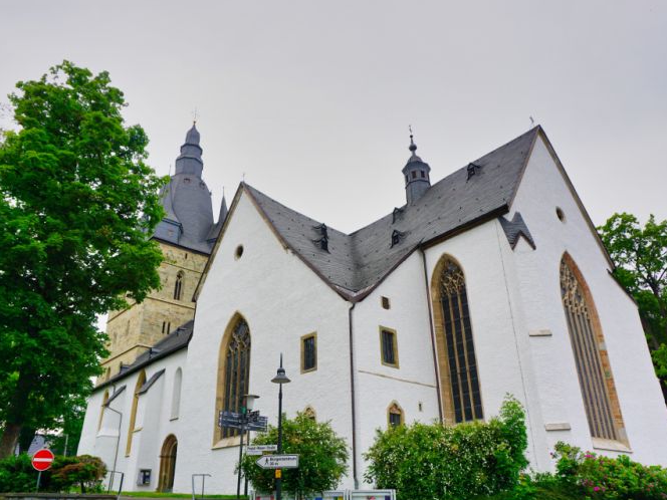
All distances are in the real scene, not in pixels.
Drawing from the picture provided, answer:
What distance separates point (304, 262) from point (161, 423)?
1201 centimetres

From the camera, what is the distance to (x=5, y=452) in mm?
11706

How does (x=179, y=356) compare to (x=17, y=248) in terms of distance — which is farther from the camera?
(x=179, y=356)

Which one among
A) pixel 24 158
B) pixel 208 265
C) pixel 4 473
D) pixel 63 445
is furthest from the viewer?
pixel 63 445

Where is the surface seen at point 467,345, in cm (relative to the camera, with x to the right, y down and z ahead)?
(430, 308, 1664)

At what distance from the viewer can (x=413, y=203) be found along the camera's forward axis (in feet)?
81.1

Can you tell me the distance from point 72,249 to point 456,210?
13257 millimetres

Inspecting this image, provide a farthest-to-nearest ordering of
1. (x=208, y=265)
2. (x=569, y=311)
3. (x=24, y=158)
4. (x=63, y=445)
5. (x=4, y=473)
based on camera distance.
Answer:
(x=63, y=445), (x=208, y=265), (x=569, y=311), (x=24, y=158), (x=4, y=473)

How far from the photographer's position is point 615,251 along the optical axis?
24.3 metres

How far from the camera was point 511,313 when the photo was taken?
15609mm

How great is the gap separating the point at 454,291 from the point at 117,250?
1089 centimetres

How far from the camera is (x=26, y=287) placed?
12.6 metres

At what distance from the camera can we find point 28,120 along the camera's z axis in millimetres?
13436

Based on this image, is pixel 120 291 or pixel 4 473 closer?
pixel 4 473

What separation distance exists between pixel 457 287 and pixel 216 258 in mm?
11395

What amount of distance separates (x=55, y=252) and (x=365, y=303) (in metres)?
8.84

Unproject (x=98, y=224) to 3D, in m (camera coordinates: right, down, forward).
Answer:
(-6.24, -0.68, 13.52)

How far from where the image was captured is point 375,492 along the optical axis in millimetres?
10320

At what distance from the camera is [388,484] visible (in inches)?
476

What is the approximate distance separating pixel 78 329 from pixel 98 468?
3802 millimetres

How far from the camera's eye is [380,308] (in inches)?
652

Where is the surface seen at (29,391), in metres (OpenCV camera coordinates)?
(-7.31, 3.40, 12.19)

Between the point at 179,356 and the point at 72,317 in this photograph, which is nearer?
the point at 72,317
